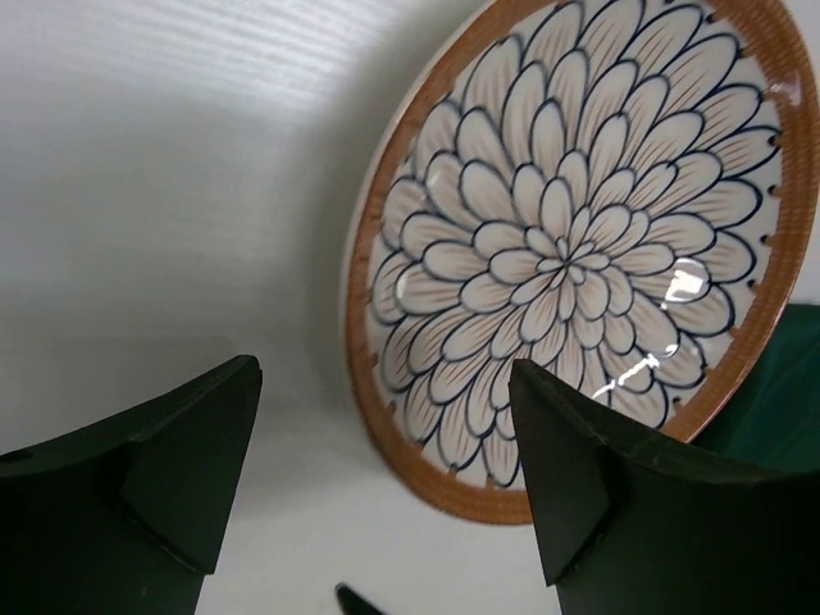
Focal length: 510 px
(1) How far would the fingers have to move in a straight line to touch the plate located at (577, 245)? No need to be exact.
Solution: 4 in
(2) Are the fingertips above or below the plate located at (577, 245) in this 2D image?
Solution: below
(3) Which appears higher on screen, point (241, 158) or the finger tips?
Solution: point (241, 158)
